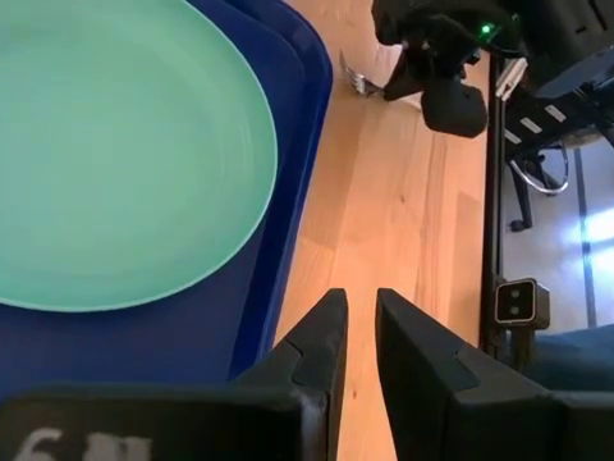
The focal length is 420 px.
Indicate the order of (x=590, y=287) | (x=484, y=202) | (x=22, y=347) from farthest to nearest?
1. (x=590, y=287)
2. (x=484, y=202)
3. (x=22, y=347)

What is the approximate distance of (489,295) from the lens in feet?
1.472

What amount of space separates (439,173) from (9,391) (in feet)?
1.419

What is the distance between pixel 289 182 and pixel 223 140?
6.5 centimetres

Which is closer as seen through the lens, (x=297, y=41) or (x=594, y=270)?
(x=297, y=41)

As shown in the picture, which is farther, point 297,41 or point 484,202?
point 484,202

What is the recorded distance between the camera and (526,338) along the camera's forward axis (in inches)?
15.99

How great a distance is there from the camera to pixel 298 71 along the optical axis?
41.8 centimetres

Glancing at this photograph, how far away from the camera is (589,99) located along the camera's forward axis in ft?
2.339

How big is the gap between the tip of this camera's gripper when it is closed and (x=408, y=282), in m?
0.310

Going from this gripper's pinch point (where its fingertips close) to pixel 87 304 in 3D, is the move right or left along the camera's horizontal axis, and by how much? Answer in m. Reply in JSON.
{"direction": "left", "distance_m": 0.137}

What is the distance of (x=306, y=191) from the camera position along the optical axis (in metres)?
0.355

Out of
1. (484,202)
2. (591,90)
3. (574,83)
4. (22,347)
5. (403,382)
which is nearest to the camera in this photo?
(403,382)

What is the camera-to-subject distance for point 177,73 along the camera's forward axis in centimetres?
34.2

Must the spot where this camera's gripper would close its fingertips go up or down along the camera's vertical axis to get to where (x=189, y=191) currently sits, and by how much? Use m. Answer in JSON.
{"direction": "up", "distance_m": 0.050}

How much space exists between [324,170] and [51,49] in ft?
0.762

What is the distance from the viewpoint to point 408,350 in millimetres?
75

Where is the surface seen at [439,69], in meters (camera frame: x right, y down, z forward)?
(0.120, -0.146, 0.373)

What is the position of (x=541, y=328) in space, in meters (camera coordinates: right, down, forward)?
(0.236, 0.098, 0.405)

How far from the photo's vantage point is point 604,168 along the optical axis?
101.03 inches

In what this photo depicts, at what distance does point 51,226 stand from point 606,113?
2.852 ft

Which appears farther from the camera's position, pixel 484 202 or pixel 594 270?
pixel 594 270

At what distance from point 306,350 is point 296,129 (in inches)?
13.30

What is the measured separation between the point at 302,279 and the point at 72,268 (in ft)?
0.553

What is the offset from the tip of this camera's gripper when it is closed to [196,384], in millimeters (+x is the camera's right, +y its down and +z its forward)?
(-89, 85, 175)

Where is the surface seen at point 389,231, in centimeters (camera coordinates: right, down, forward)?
(8.3, 0.1, 41.4)

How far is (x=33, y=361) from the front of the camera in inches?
9.63
